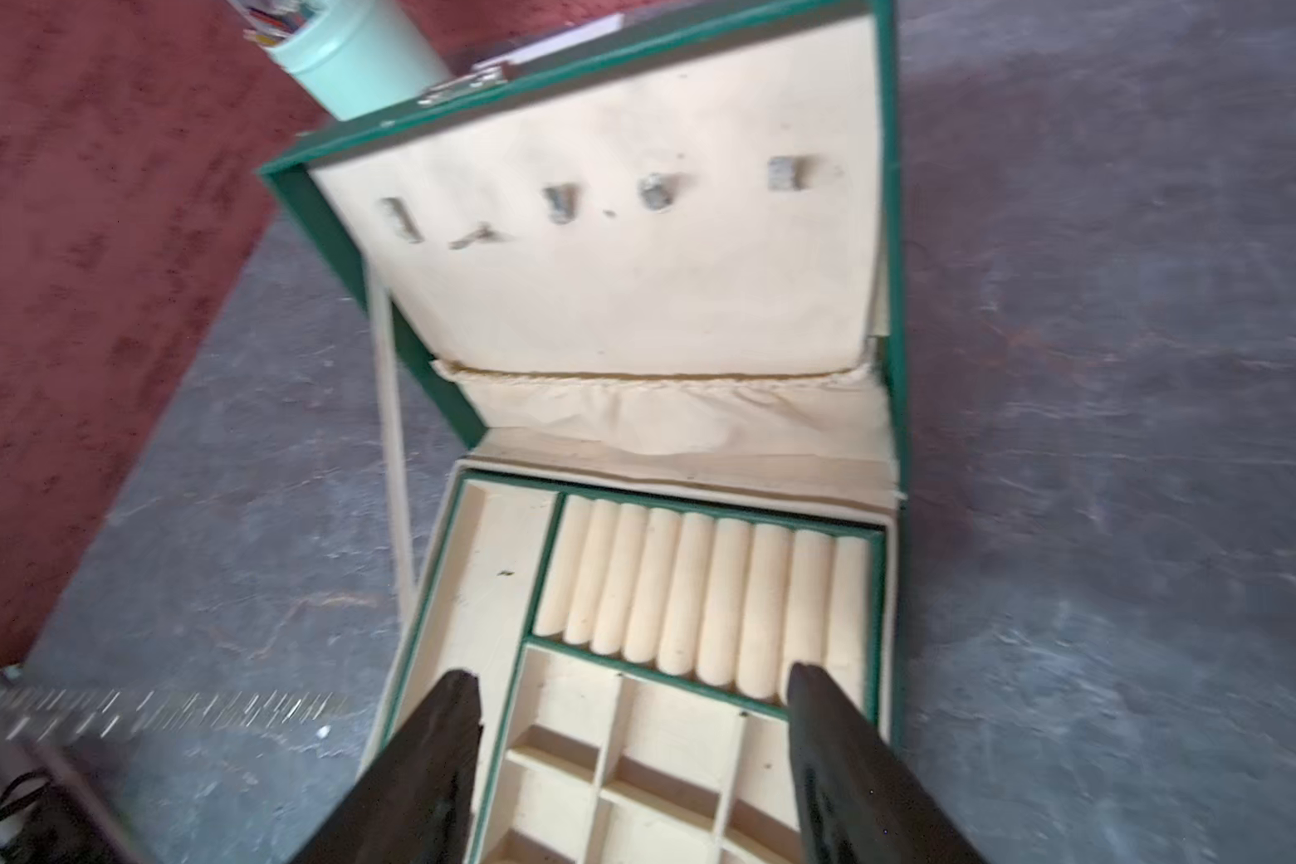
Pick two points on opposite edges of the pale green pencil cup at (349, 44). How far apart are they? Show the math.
Actual span ≈ 9.9 cm
Edge pixels: (299, 83), (399, 7)
Apparent span = √((399 − 299)² + (83 − 7)²) = 126 px
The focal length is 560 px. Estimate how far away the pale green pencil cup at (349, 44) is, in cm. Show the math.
Distance from the camera = focal length × actual span ÷ apparent span = 560 × 9.9 ÷ 126 = 44.0 cm
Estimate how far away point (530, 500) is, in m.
0.292
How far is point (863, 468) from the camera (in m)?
0.230
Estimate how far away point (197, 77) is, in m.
0.647
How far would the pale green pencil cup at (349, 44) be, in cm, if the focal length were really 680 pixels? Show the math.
Distance from the camera = focal length × actual span ÷ apparent span = 680 × 9.9 ÷ 126 = 53.4 cm
